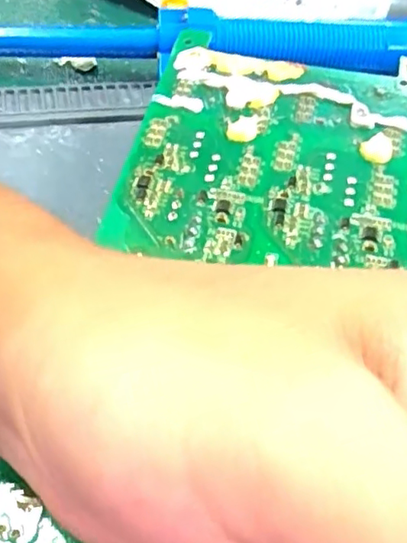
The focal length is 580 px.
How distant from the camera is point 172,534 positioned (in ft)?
0.22

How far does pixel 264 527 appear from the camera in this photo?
0.06 meters

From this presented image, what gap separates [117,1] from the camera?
1.161ft

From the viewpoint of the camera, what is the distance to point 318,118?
233mm

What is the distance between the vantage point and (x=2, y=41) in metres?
0.29

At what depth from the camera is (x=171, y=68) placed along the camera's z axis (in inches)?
9.82

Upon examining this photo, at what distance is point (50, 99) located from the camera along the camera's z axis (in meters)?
0.29

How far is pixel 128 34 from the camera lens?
11.78 inches
